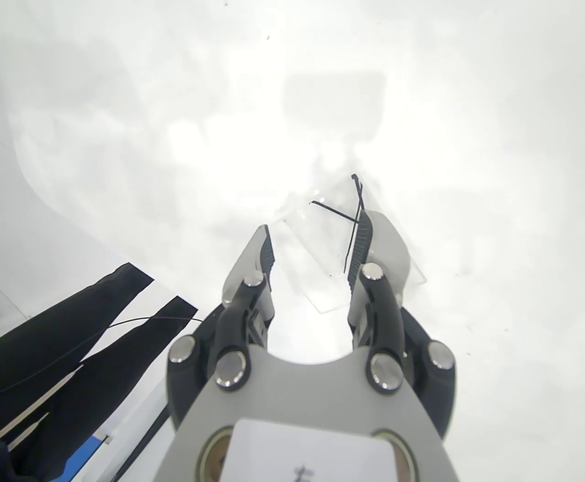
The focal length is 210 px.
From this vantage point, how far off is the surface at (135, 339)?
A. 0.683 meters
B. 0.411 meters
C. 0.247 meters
A. 0.683 meters
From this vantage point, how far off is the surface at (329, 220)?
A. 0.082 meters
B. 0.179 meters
B. 0.179 meters
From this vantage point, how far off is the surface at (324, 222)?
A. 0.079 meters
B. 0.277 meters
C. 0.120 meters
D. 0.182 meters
D. 0.182 meters
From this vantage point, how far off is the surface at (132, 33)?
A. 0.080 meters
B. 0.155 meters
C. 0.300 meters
B. 0.155 meters
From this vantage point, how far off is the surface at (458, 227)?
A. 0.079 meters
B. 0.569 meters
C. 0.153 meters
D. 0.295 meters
C. 0.153 meters
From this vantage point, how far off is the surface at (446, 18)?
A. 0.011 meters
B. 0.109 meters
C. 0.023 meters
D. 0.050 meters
B. 0.109 meters
